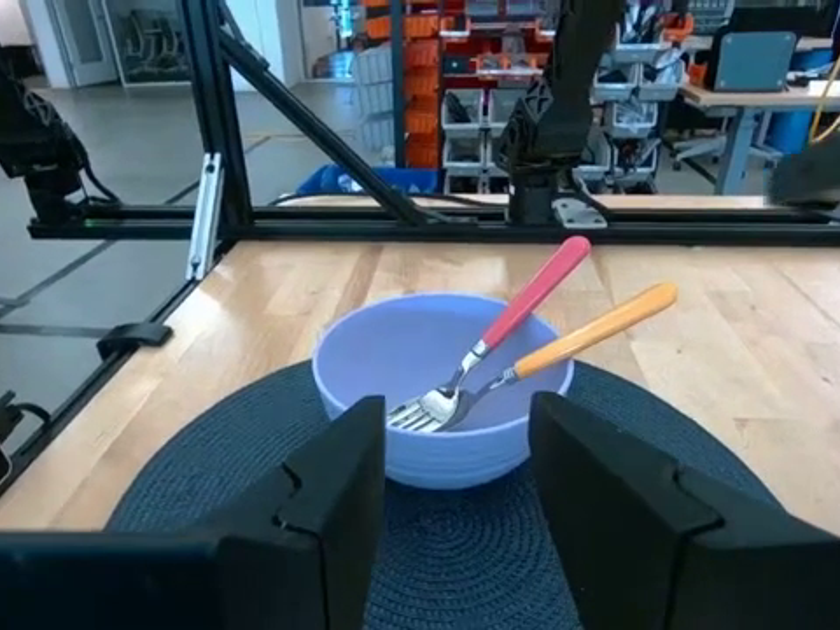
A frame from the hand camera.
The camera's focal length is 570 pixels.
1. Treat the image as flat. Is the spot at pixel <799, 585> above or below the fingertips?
Below
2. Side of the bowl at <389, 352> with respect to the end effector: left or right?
Left
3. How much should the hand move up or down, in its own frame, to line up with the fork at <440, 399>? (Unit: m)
Down: 0.118 meters
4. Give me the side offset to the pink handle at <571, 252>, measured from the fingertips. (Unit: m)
Right: 0.096 meters
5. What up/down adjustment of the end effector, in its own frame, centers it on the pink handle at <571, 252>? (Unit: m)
Down: 0.031 meters
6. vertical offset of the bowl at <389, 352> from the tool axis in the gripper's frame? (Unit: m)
Down: 0.101 meters
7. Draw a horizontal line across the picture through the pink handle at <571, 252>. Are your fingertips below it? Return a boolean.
True
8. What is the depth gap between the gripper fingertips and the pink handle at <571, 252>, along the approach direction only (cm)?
25.3 centimeters
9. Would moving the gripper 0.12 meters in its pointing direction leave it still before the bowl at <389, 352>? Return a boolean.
True
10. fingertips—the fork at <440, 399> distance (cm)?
25.3 centimeters
